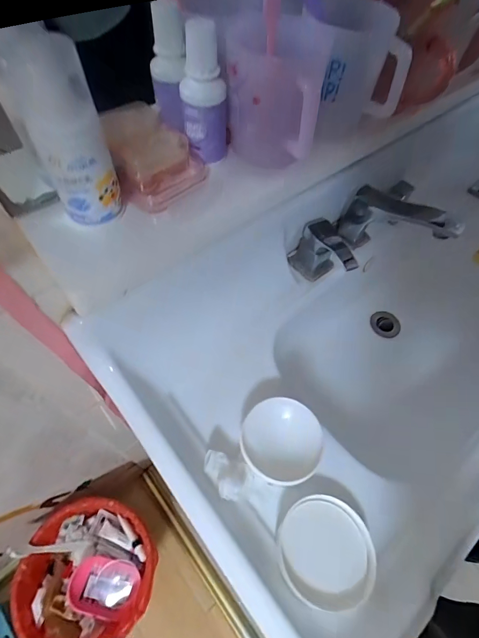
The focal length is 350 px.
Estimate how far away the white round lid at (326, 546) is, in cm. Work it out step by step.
Edges: (328, 495), (328, 611)
True span ≈ 12.8 cm
Apparent span = 611 − 495 = 116 px
Distance from the camera = focal length × true span ÷ apparent span = 350 × 12.8 ÷ 116 = 38.6 cm
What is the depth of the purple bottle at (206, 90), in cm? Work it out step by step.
Edges: (203, 17), (203, 161)
True span ≈ 11.6 cm
Apparent span = 161 − 17 = 144 px
Distance from the camera = focal length × true span ÷ apparent span = 350 × 11.6 ÷ 144 = 28.2 cm
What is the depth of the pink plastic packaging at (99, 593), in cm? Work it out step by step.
Edges: (69, 579), (133, 599)
True span ≈ 15.6 cm
Apparent span = √((133 − 69)² + (599 − 579)²) = 67 px
Distance from the camera = focal length × true span ÷ apparent span = 350 × 15.6 ÷ 67 = 81.5 cm
